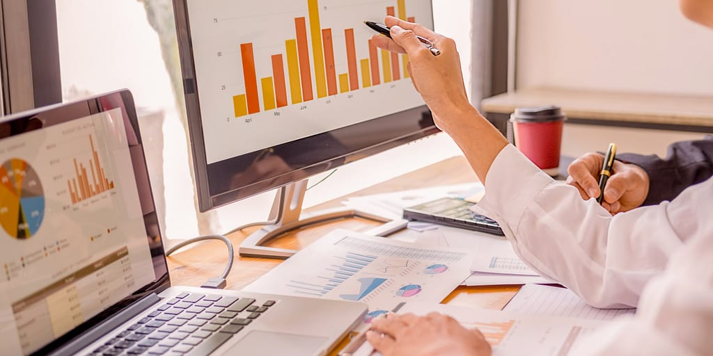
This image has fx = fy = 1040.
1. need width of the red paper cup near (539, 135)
8 cm
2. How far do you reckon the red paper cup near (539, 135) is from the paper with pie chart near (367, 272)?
47 cm
